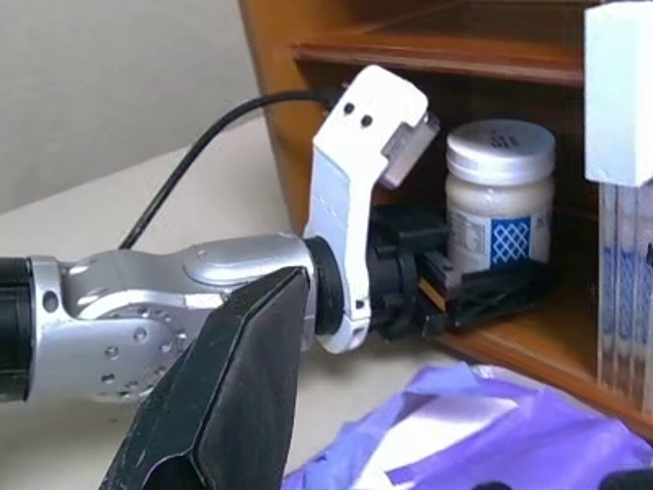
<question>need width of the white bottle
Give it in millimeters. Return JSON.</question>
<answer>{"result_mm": 48}</answer>
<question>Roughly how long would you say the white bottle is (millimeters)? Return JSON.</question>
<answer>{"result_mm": 70}</answer>
